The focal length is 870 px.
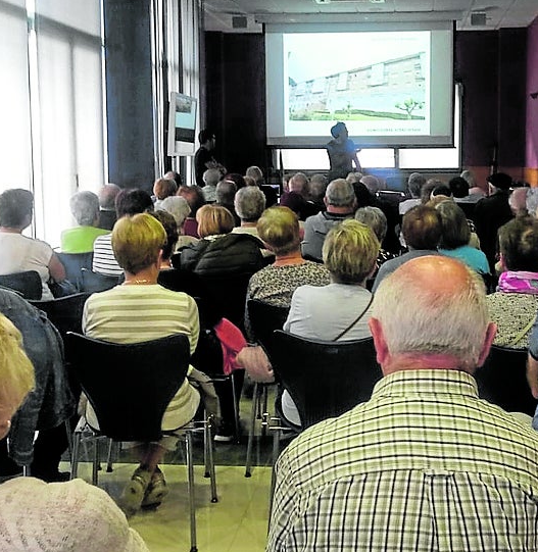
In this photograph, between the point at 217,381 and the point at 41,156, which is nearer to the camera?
the point at 217,381

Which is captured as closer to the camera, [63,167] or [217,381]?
[217,381]

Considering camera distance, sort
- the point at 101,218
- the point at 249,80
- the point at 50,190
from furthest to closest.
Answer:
the point at 249,80 → the point at 50,190 → the point at 101,218

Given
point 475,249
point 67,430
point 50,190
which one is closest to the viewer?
point 67,430

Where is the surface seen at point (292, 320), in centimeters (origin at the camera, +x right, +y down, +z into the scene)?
(9, 17, 329)

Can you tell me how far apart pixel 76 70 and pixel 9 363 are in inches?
289

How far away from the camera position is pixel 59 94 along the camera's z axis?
7900 millimetres

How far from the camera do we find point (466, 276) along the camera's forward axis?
1.59 m

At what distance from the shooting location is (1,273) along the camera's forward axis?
455 centimetres

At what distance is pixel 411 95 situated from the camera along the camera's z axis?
1272 cm

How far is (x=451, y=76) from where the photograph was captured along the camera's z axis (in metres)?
12.6

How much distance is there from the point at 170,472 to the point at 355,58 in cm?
963

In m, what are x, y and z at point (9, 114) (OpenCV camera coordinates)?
(-1.98, -1.23, 6.74)

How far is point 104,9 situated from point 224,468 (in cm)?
641

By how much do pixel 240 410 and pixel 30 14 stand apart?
161 inches

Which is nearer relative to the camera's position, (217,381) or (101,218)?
(217,381)

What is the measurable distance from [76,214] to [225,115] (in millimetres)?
10949

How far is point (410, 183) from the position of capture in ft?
29.9

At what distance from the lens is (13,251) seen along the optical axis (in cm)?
463

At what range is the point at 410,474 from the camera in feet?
4.42

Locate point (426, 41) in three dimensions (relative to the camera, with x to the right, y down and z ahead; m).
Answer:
(2.31, -3.45, 12.62)

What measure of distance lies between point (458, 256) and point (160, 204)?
232 cm

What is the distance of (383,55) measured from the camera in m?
12.6
